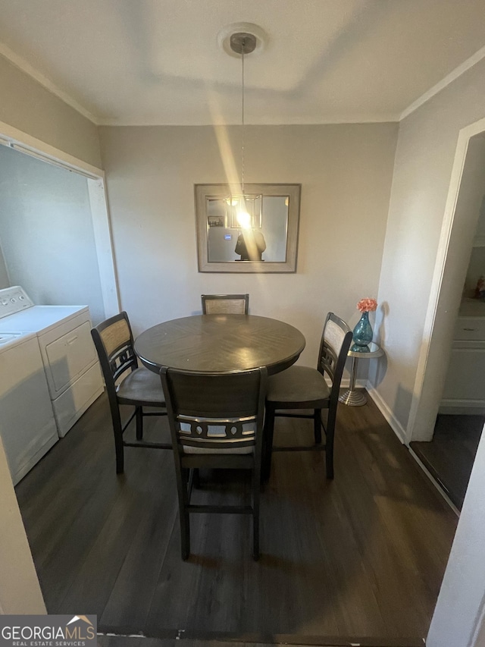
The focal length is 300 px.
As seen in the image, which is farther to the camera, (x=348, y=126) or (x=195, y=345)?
(x=348, y=126)

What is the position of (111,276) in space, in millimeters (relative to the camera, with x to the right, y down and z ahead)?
(-1215, -434, 2752)

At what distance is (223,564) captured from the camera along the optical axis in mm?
1410

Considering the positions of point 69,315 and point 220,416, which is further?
point 69,315

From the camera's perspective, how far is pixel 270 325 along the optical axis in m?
2.17

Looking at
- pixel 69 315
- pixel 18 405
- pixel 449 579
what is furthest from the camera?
pixel 69 315

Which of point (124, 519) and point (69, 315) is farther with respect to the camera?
point (69, 315)

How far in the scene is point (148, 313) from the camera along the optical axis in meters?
2.86

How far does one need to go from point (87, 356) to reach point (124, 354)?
0.74 metres

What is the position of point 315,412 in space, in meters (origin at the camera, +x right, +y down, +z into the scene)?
(0.51, 0.62, 2.09)

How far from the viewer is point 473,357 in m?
2.27

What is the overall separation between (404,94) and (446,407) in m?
2.35

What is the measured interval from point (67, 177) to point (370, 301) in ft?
9.31

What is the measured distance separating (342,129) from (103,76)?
1.76m

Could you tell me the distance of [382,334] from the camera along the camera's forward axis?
267 cm

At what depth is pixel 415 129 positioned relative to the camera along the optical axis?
2.15 meters

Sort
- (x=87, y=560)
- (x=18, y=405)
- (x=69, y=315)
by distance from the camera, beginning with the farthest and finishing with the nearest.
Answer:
(x=69, y=315) → (x=18, y=405) → (x=87, y=560)

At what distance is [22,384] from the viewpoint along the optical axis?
1889mm

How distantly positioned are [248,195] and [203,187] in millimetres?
391

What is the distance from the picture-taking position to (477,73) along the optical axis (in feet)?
5.06

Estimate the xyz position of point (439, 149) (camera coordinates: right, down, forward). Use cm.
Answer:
(123, -108, 186)

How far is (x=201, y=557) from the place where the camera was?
4.74 feet

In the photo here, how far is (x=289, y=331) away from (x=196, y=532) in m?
1.28
